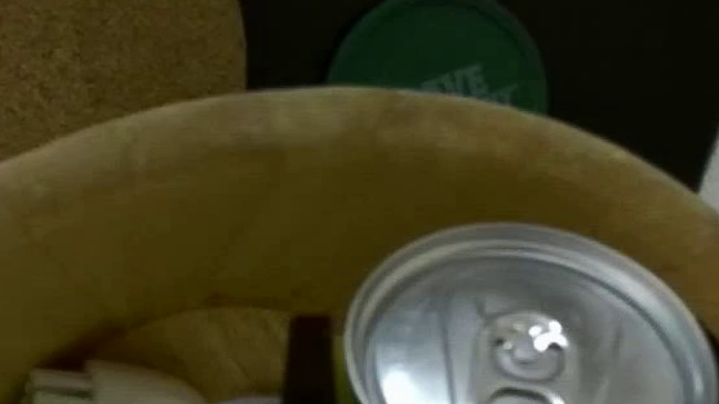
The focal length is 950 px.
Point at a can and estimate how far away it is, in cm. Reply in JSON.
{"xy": [532, 371], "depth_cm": 14.7}
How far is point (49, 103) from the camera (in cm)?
30.5
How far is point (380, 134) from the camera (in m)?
0.186
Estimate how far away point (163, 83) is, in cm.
31.4
